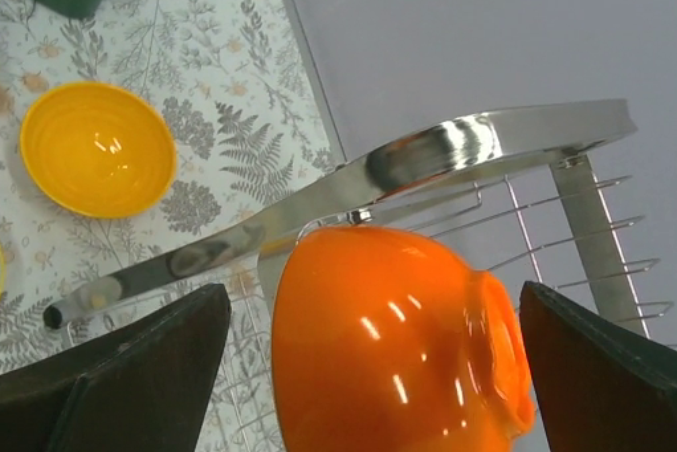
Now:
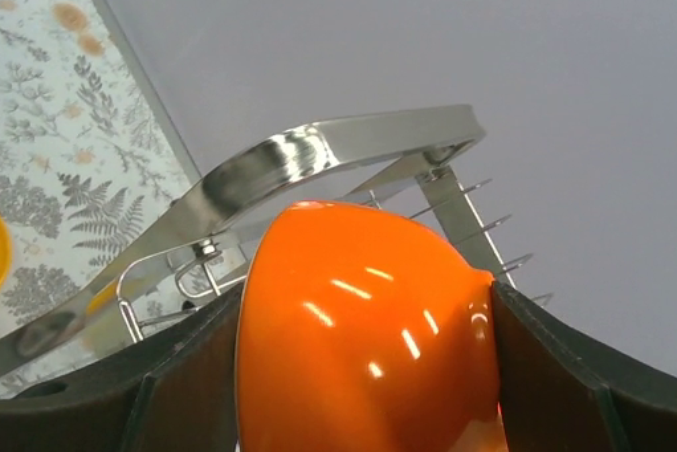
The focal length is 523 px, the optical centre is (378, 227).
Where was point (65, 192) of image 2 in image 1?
[219, 120]
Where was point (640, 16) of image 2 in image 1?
out of view
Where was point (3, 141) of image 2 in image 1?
[177, 65]
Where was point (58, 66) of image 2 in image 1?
[228, 3]
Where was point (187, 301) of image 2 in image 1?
hidden
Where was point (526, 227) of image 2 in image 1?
[654, 228]
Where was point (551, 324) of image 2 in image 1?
on the gripper
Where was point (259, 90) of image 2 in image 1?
[405, 49]
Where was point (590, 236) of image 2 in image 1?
out of view
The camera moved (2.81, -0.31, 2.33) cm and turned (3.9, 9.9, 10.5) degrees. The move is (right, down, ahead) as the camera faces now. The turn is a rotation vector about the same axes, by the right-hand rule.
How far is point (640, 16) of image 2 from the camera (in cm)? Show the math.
Same point in image 1: out of view, so can't triangulate
Depth by eye ≈ 38.6 cm
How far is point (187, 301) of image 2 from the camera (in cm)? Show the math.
Same point in image 1: hidden, so can't triangulate
Depth by eye ≈ 57.8 cm
